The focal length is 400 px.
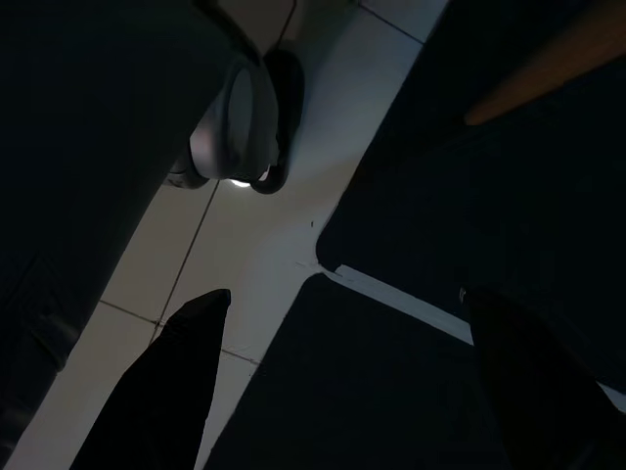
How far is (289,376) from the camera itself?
2.350 feet

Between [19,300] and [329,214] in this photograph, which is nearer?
[19,300]

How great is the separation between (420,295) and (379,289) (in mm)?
70

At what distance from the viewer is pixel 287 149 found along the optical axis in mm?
589

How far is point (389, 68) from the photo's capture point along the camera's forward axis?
0.554 m

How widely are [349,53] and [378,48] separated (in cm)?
4.0

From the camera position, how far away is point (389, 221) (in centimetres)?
62.5

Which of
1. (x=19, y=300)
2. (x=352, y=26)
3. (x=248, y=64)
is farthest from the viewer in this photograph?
(x=352, y=26)

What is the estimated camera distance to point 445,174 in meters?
0.604

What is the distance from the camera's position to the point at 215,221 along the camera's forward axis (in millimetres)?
622

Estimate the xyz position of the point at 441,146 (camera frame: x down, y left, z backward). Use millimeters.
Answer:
(-120, -192, -592)

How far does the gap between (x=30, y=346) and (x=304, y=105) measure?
0.514 meters

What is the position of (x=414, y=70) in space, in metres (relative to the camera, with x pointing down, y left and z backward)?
(-0.221, -0.142, -0.558)

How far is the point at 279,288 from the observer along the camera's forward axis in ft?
2.159

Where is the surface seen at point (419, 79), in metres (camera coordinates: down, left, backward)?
(-0.208, -0.150, -0.563)

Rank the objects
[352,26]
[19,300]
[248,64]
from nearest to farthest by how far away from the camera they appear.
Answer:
[19,300] → [248,64] → [352,26]

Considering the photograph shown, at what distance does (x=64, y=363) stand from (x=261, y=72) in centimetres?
22.3

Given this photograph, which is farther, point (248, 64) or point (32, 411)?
point (248, 64)

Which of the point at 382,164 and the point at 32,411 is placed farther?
the point at 382,164

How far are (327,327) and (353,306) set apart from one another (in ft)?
0.197

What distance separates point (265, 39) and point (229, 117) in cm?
36.4

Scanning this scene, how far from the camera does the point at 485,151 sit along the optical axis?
59.5cm

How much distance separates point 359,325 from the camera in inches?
26.92
